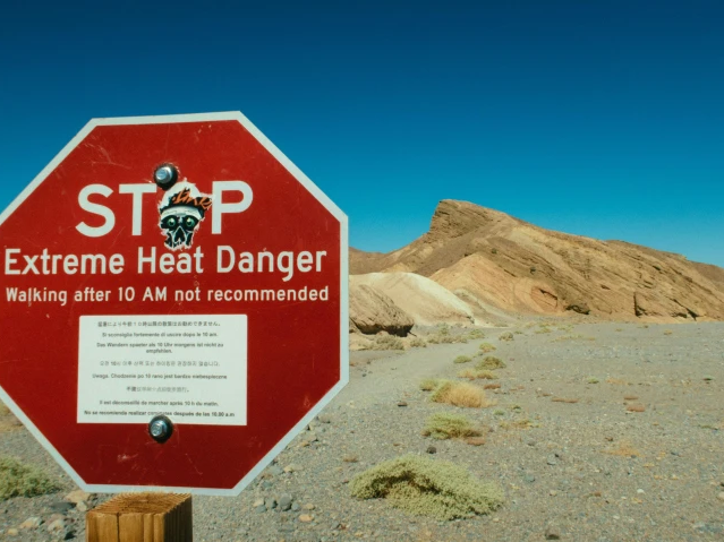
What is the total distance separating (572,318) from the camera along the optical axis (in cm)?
4506

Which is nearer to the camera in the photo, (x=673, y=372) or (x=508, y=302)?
(x=673, y=372)

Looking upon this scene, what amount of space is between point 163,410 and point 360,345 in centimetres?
2062

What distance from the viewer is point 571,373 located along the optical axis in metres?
14.7

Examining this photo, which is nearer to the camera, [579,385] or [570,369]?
[579,385]

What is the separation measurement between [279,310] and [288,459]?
18.0 ft

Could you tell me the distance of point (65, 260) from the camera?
1.78 m

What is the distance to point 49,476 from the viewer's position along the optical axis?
239 inches

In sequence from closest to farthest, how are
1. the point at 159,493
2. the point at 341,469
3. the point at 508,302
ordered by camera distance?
1. the point at 159,493
2. the point at 341,469
3. the point at 508,302

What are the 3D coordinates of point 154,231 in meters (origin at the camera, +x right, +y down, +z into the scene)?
(-0.61, -0.12, 1.74)

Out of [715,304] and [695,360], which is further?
[715,304]

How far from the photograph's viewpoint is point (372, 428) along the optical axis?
8384 mm

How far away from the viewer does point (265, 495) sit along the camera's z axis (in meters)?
5.57

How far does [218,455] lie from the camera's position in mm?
1673

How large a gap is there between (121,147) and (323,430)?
696cm

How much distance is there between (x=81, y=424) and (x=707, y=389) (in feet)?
44.4

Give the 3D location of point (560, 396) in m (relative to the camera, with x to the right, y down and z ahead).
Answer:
(3.99, 2.53, 11.41)

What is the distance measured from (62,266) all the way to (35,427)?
480 mm

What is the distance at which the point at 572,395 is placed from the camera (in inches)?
454

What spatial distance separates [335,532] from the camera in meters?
4.72

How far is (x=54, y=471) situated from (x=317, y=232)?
6.24 metres

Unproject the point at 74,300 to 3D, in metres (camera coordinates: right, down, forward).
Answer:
(-0.86, 0.09, 1.77)

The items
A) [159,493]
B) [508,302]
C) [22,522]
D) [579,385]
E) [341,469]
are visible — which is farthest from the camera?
[508,302]
